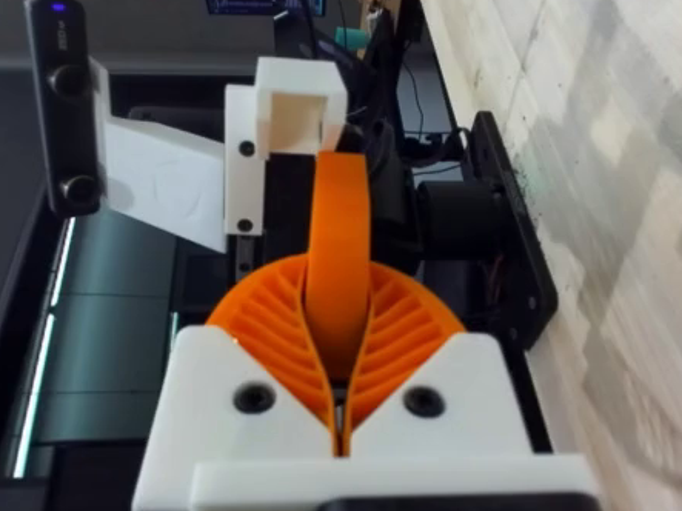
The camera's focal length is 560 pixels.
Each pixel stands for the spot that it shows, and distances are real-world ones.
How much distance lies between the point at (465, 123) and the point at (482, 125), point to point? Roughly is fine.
About 0.09 m apart.
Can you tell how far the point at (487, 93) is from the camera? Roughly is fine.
Depth: 0.50 m.
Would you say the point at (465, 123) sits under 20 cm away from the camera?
no
